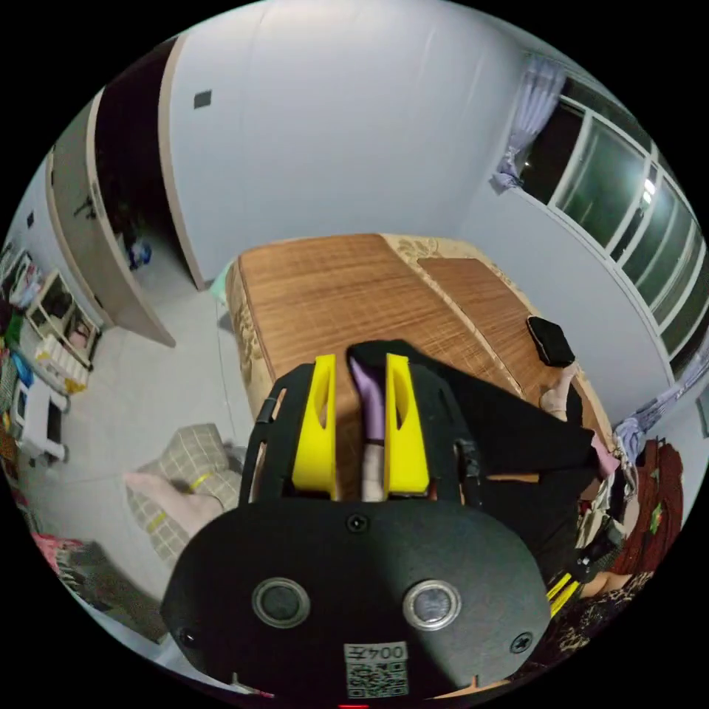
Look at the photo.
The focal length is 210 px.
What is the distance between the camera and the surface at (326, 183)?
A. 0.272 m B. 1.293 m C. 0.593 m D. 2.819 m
B
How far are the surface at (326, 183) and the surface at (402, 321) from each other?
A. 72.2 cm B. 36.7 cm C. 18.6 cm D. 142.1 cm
D
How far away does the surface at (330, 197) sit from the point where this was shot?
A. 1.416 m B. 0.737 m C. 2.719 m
A
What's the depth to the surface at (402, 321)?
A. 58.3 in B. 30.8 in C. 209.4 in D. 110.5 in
B
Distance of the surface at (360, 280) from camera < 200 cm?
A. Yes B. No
A
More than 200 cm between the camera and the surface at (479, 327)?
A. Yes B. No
B
